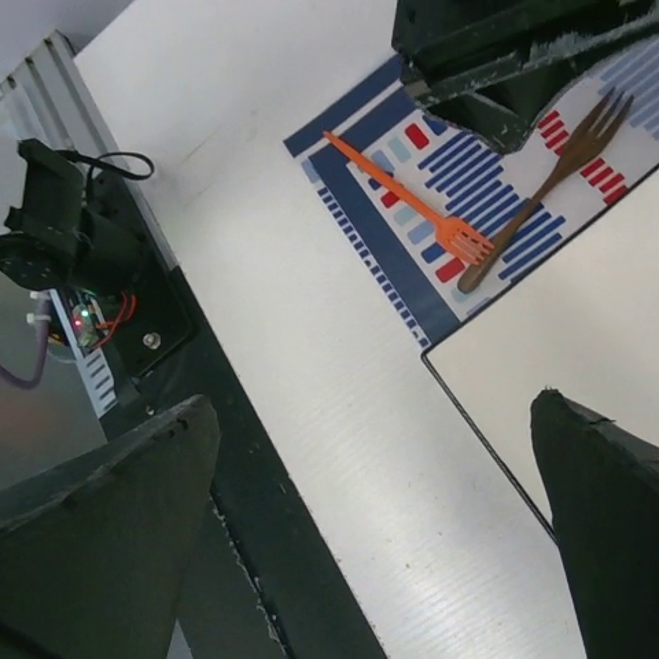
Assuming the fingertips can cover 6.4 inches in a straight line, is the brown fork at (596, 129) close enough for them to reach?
no

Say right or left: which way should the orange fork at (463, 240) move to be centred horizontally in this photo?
left

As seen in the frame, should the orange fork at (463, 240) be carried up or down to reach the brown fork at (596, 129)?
up

